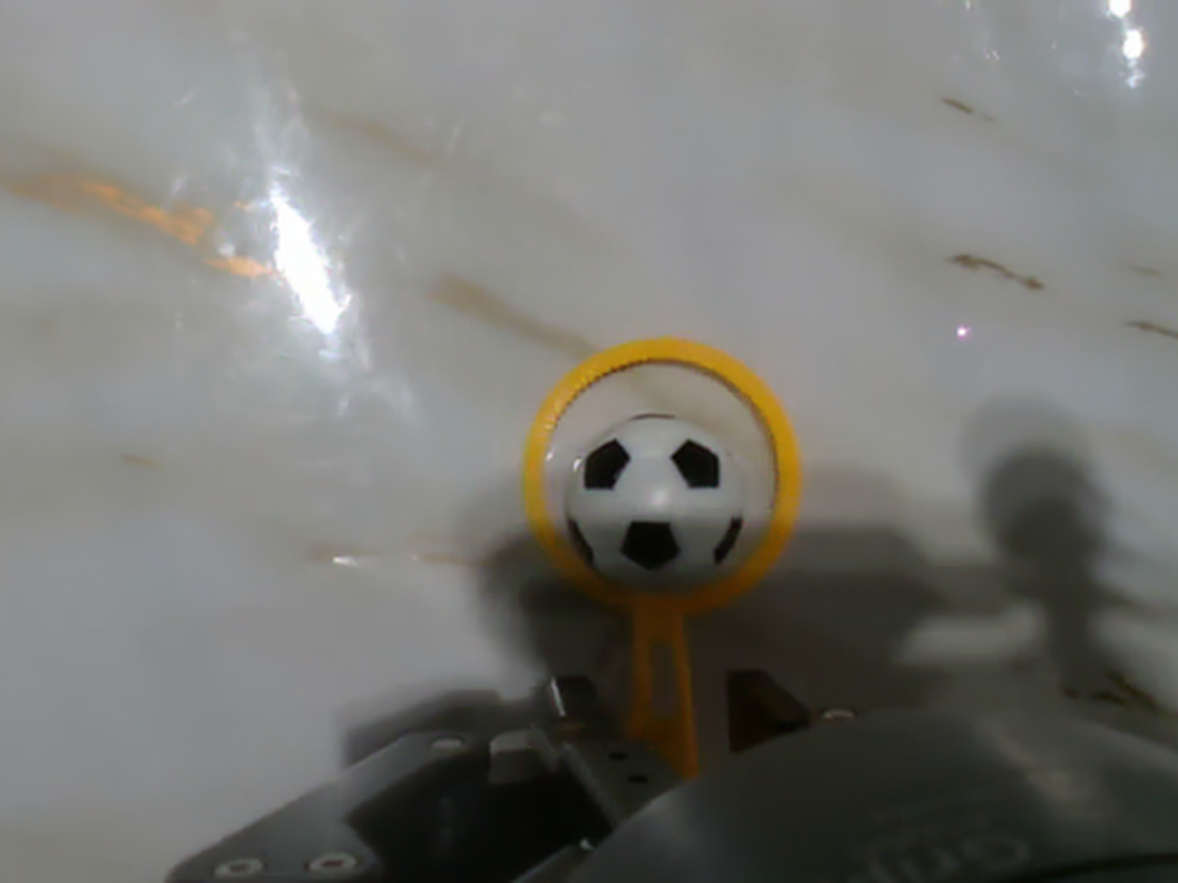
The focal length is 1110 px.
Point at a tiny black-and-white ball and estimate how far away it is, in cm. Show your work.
Position in the image: (656, 499)
Edges: (565, 502), (742, 502)
Size in pixels = 742 - 565 = 177 px
True size ≈ 3.4 cm
Distance from the camera = focal length × true size / size in pixels = 1110 × 3.4 / 177 = 21.3 cm
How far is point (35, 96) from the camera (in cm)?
23.3
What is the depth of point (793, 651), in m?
0.246
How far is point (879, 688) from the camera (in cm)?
24.8
